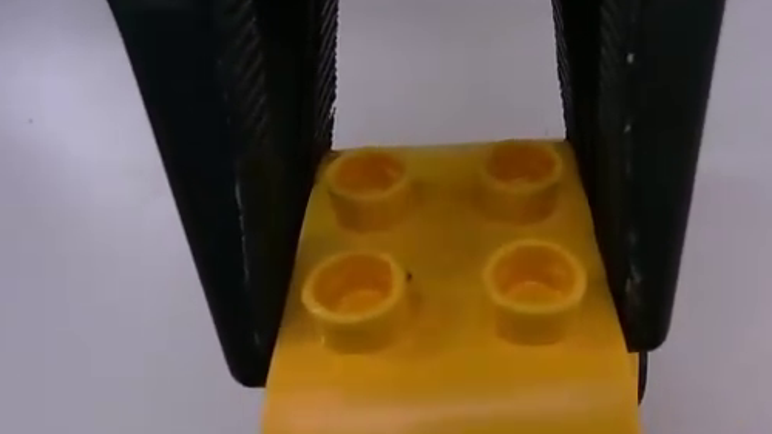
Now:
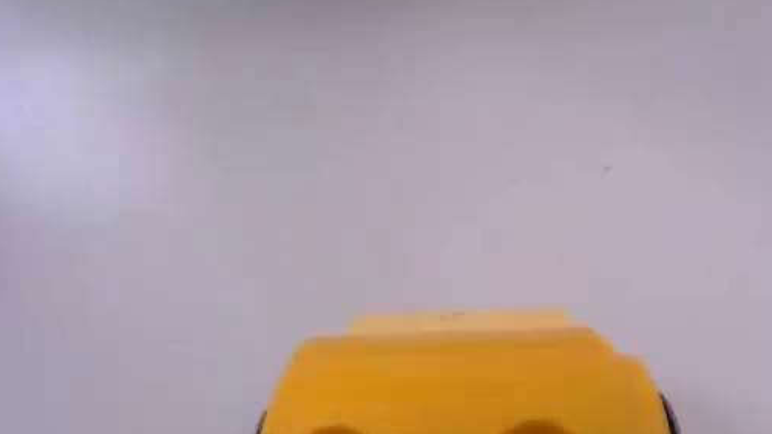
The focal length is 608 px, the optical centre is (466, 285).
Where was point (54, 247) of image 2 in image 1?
[131, 190]
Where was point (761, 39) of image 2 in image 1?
[758, 31]
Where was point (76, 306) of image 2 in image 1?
[153, 236]
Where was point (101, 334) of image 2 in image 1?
[176, 257]
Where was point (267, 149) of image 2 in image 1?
hidden
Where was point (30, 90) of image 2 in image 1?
[103, 67]
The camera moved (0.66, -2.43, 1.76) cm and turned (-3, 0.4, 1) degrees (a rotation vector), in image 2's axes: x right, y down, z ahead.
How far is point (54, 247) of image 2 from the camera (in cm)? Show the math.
Match in image 1: (131, 190)
Lens distortion: small
With the camera's turn undone = (131, 190) rotated by (3, -0.4, -1) degrees = (120, 163)
Shift in y = 163 - 247 = -84 px
Pixels from centre = 163 - 285 = -122 px
Depth = (focal length * move down - pixels from centre * move ahead) / shift = (608 * (-2.43) - (-122) * 1.76) / (-84) = (-1477.44 - (-214.72)) / (-84) = -1262.72 / (-84) = 15.0 cm
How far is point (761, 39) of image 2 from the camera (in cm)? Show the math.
Match in image 1: (758, 31)
Lens distortion: small
With the camera's turn undone = (758, 31) rotated by (3, -0.4, -1) degrees = (755, -12)
Shift in y = -12 - 39 = -51 px
Pixels from centre = -12 - 285 = -297 px
Depth = (focal length * move down - pixels from centre * move ahead) / shift = (608 * (-2.43) - (-297) * 1.76) / (-51) = (-1477.44 - (-522.72)) / (-51) = -954.72 / (-51) = 18.7 cm
